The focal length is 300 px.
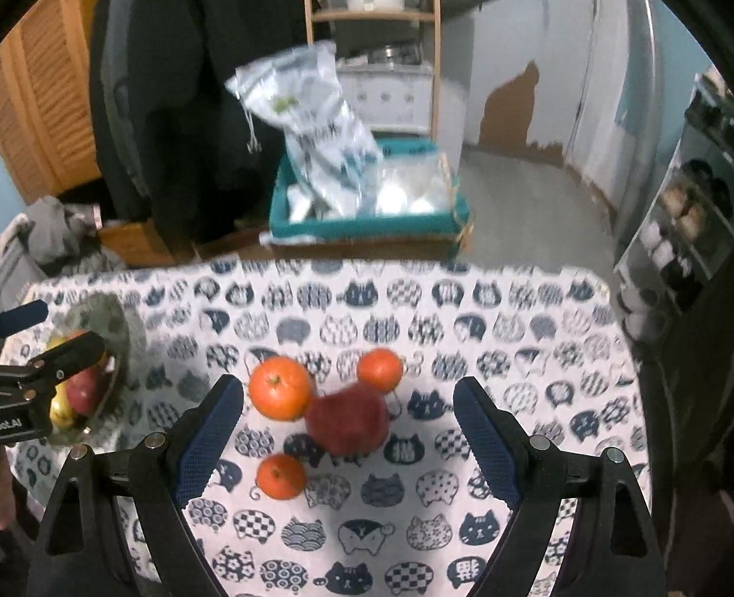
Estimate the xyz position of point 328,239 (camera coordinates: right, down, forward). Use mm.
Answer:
(-65, -100, 501)

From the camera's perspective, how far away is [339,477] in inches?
9.61

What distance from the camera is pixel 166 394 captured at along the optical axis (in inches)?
10.30

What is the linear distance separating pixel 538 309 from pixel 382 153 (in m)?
0.46

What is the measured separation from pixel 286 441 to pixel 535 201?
1.37m

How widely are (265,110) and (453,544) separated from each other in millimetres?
619

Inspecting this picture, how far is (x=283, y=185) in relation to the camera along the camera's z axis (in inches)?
21.93

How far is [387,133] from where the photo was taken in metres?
0.65

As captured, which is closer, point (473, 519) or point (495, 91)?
point (473, 519)

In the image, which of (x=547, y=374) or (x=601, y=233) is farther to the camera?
(x=601, y=233)

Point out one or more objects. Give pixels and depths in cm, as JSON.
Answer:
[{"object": "red apple", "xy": [348, 420], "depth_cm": 22.2}, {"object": "bowl", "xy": [115, 327], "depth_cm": 33.5}, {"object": "tablecloth", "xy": [362, 545], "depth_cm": 19.6}]

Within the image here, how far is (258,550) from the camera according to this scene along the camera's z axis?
0.18m

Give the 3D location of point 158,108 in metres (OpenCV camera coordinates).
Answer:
(-0.370, -0.348, 0.359)

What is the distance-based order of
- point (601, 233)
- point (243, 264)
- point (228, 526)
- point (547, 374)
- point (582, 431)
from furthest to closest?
point (601, 233) > point (243, 264) > point (547, 374) > point (582, 431) > point (228, 526)

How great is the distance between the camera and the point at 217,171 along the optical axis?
0.57m

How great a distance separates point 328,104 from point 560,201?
1220mm

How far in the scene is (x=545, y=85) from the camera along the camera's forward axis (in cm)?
104.1

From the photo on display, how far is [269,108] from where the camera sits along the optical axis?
1.315 feet
